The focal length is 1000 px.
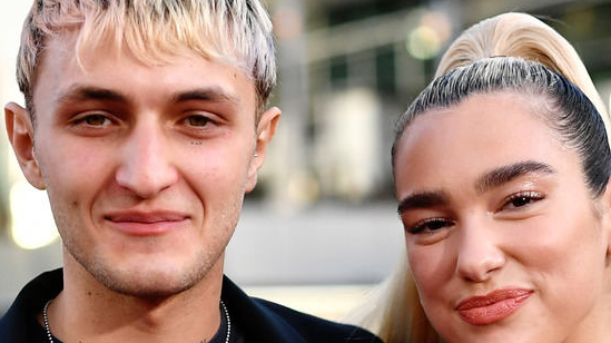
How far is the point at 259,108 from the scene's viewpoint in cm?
274

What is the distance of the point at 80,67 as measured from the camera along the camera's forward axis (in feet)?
8.09

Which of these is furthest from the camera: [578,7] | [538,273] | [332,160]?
[332,160]

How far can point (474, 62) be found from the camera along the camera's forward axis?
2744 mm

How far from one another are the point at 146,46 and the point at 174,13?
0.12m

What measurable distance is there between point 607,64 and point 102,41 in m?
12.3

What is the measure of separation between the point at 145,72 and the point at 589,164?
1.14 meters

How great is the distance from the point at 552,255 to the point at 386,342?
3.27 ft

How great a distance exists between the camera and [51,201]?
2.53m

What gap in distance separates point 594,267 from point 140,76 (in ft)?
4.04

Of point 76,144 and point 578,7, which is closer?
point 76,144

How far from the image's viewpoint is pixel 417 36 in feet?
59.4

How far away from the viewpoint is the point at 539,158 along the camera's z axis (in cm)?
247

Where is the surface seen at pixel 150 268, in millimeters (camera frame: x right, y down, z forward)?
(-378, 238, 2459)

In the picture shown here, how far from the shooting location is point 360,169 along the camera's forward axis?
17.6 m

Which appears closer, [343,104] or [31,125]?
[31,125]

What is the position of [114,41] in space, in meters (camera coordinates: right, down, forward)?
(-0.47, -0.32, 2.47)

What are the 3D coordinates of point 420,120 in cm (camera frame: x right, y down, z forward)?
(31, -14, 268)

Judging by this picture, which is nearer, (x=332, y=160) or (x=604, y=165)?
(x=604, y=165)

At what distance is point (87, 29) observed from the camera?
8.13 ft

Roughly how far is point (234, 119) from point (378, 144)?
1546 cm

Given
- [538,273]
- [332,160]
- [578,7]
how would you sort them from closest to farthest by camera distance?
[538,273] < [578,7] < [332,160]

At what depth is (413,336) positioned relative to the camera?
3.16 meters
